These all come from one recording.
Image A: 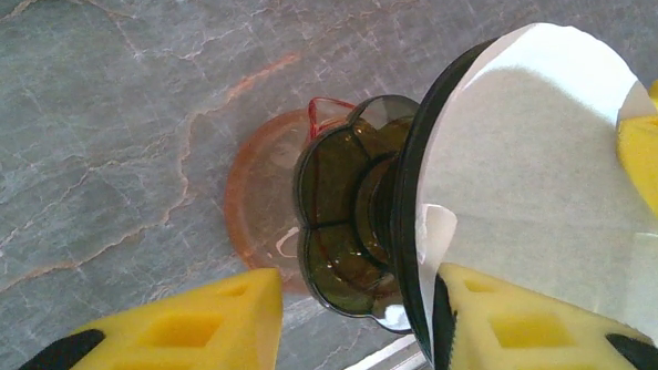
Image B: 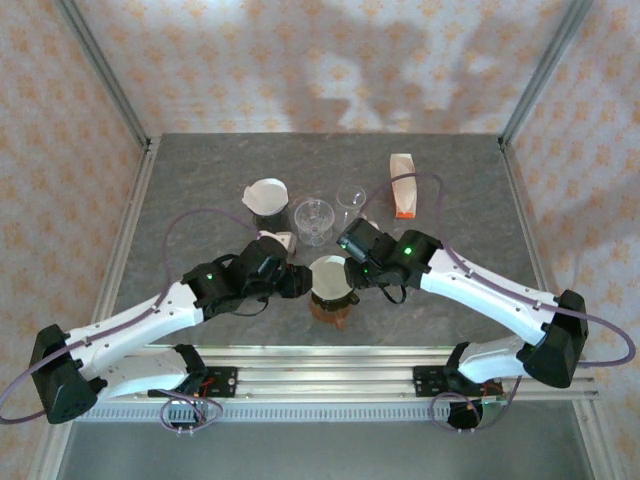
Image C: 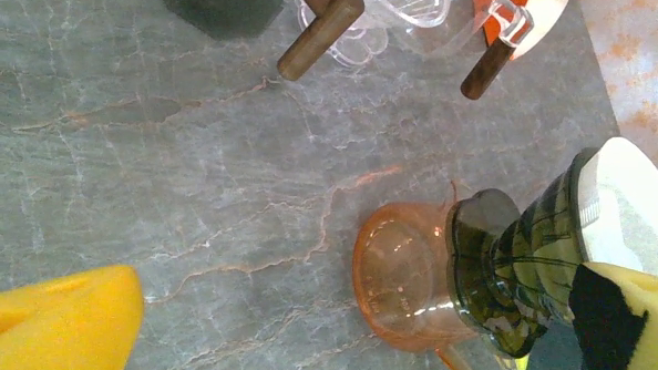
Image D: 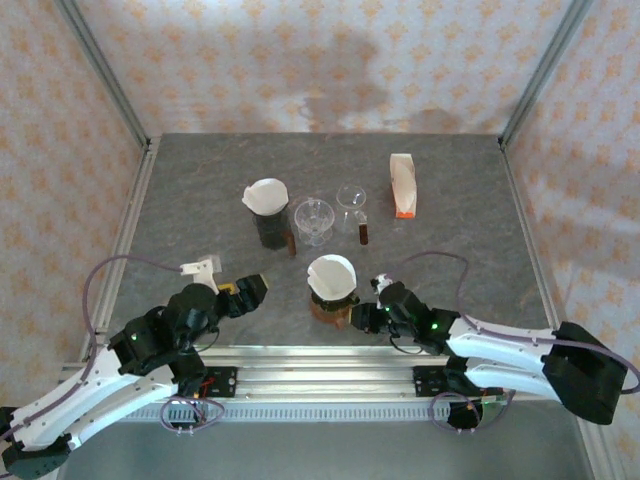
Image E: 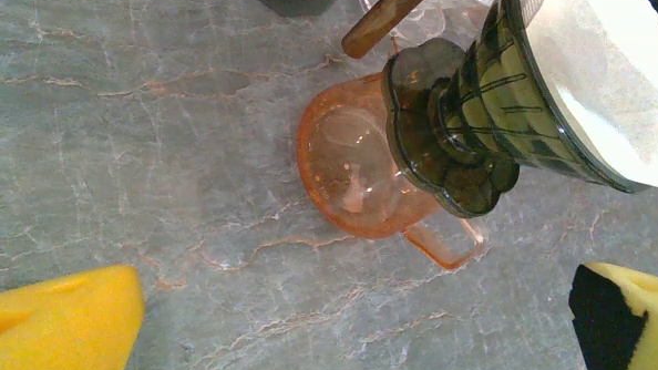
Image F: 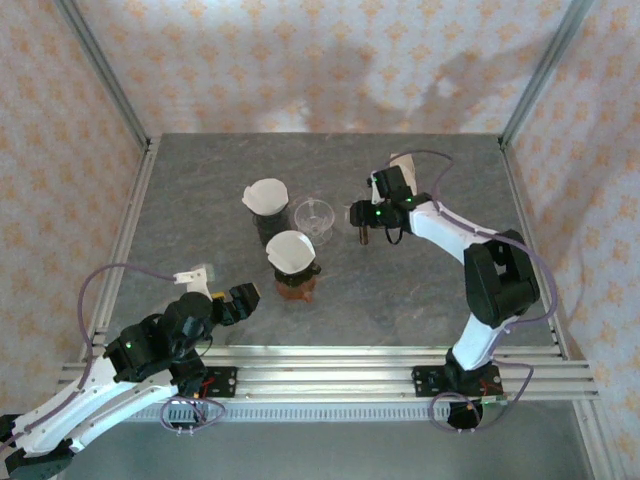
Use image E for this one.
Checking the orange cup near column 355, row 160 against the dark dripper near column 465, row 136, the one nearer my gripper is the dark dripper.
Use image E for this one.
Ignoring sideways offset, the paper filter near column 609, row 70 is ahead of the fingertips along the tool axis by 7.2cm.
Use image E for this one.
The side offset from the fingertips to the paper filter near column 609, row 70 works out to 8.6cm right.
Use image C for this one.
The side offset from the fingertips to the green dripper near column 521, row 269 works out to 8.1cm right.
